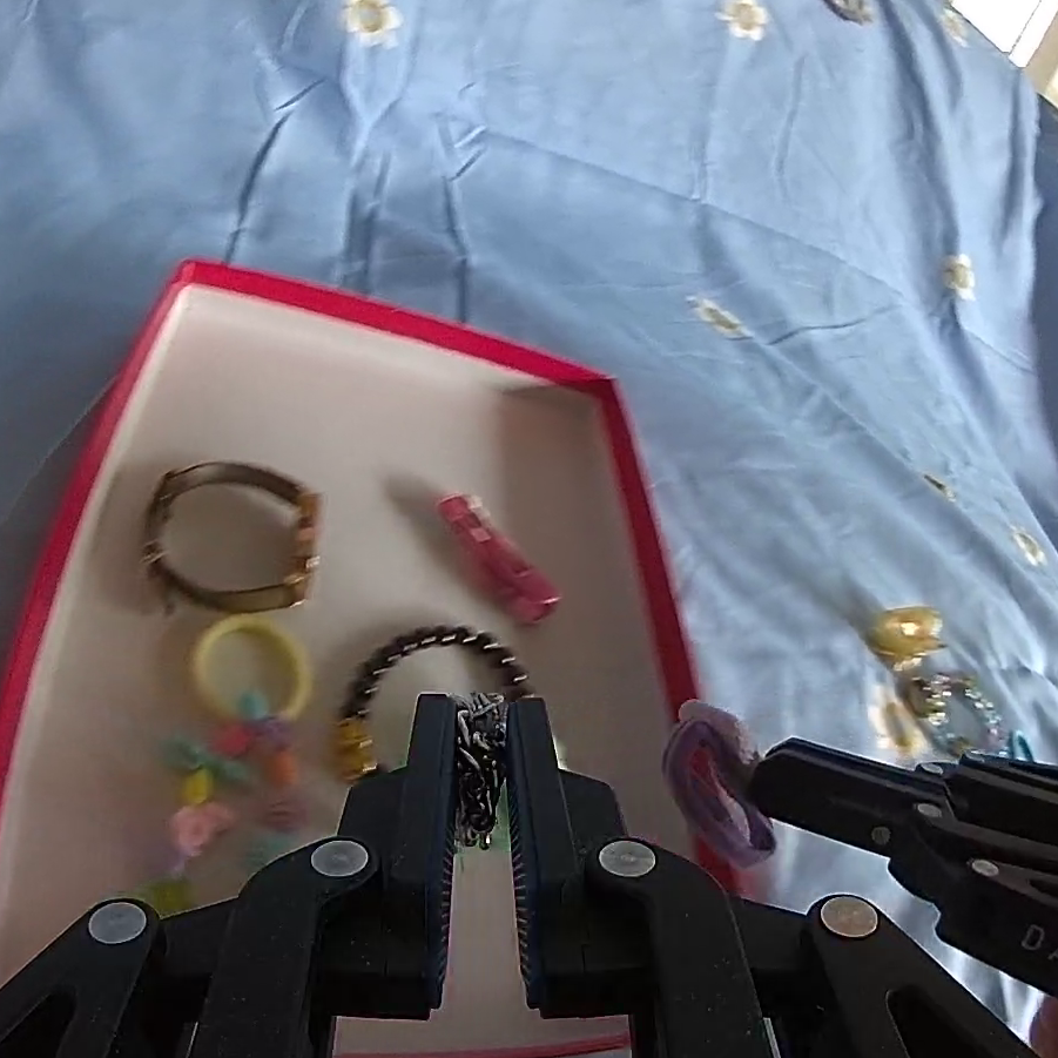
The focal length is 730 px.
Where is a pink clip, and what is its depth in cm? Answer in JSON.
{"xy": [498, 556], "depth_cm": 26.9}
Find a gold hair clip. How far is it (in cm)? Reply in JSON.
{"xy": [904, 632], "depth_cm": 32.5}
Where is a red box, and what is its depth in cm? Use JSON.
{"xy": [625, 463], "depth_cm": 31.8}
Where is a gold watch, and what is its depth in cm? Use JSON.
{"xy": [234, 537], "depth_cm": 23.9}
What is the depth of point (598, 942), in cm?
7.0
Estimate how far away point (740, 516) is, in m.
0.361
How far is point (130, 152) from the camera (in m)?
0.372
